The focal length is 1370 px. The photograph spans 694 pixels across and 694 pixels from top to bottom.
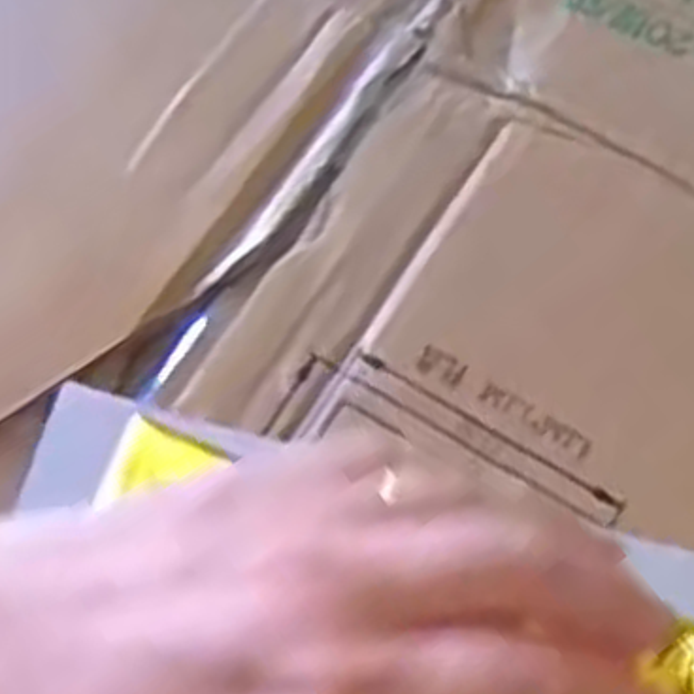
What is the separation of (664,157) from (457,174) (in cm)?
5.5

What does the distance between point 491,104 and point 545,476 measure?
105 mm

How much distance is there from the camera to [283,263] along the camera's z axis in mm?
350

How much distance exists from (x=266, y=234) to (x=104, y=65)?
0.07 m

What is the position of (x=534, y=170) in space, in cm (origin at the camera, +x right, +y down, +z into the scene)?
(4.9, -4.7, 36.1)

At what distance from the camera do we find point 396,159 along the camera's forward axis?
1.190 ft

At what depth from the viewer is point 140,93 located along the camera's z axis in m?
0.37

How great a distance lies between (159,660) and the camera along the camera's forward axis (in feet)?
0.72

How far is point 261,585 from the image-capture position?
8.86 inches

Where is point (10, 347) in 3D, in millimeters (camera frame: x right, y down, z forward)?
(-83, 0, 337)

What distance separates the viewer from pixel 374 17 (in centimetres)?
38.1

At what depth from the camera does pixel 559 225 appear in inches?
13.87

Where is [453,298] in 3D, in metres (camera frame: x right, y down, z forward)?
(0.027, -0.012, 0.345)

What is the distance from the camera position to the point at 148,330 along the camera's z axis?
34.2 cm

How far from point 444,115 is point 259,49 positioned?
55 millimetres

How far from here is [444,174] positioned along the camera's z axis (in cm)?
36.1

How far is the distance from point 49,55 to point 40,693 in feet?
0.68
